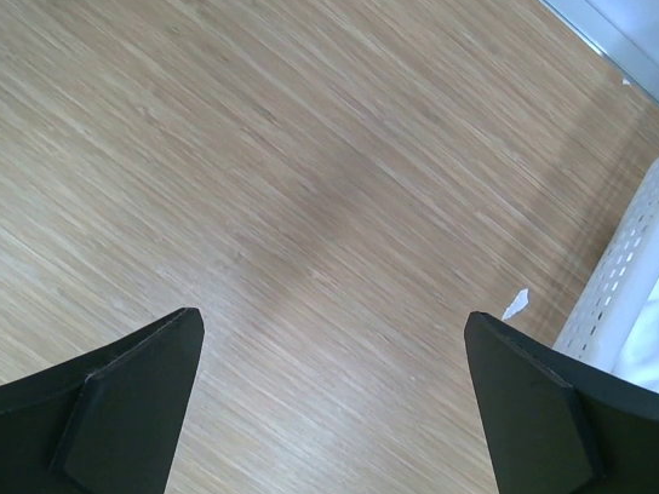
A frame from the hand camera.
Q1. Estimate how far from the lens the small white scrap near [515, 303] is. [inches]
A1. About 13.7 inches

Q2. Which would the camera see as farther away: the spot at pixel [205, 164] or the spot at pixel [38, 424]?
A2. The spot at pixel [205, 164]

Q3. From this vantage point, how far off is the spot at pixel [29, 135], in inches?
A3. About 12.5 inches

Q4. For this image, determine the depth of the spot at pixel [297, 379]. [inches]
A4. About 13.1 inches

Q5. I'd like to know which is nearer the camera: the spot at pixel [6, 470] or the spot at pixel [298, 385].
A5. The spot at pixel [6, 470]

